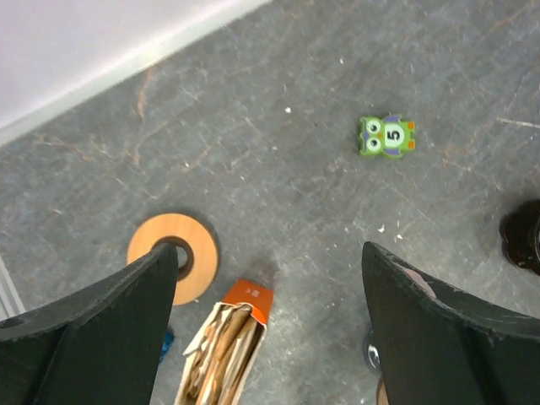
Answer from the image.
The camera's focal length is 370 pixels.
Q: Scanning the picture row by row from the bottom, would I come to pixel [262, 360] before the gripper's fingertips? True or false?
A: true
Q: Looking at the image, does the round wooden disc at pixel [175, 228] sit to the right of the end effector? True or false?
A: false
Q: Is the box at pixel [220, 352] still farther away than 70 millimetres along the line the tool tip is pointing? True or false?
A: false
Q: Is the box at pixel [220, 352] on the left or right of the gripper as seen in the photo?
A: left
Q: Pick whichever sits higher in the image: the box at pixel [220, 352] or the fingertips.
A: the fingertips
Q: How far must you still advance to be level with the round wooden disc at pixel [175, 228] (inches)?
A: 7.8
